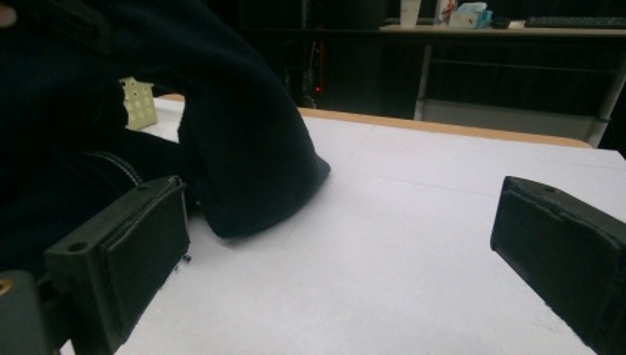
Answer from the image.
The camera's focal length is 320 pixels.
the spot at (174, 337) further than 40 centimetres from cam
no
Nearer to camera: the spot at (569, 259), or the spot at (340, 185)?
the spot at (569, 259)
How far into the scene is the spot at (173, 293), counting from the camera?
20.5 centimetres
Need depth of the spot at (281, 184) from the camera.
24.6 centimetres
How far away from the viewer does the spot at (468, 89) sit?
153.9 centimetres
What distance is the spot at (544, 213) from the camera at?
7.6 centimetres
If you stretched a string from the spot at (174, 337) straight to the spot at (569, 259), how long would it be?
18.6 centimetres
